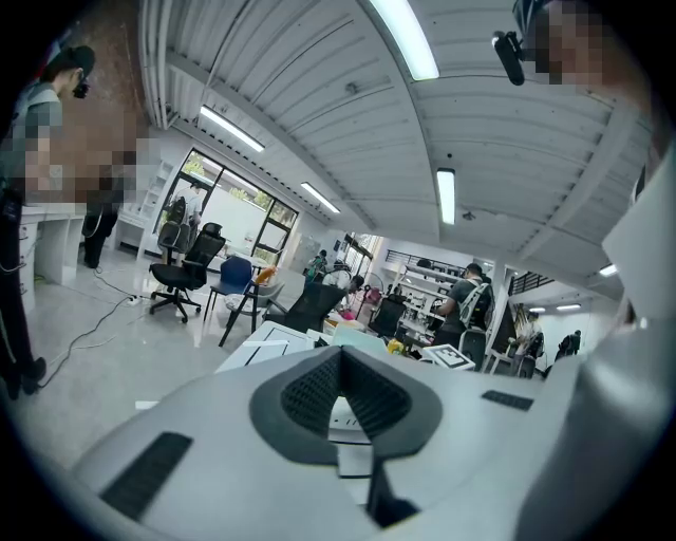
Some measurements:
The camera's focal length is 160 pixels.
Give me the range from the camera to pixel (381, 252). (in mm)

The depth is 4410 mm.

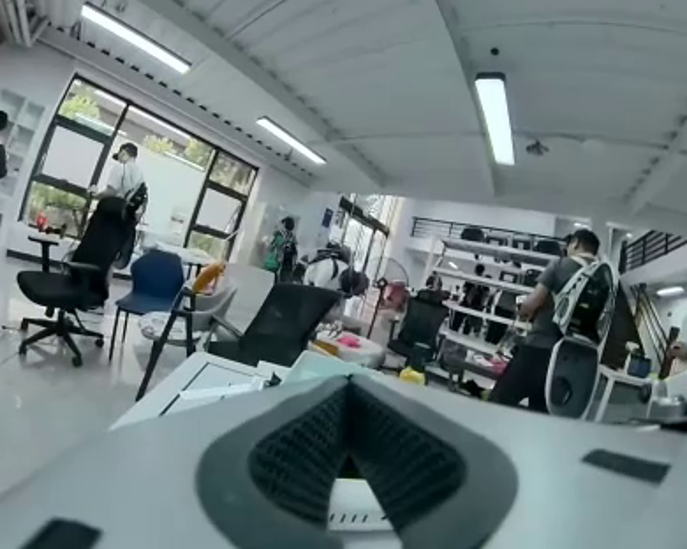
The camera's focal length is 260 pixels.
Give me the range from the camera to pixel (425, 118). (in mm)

The depth is 2481 mm.

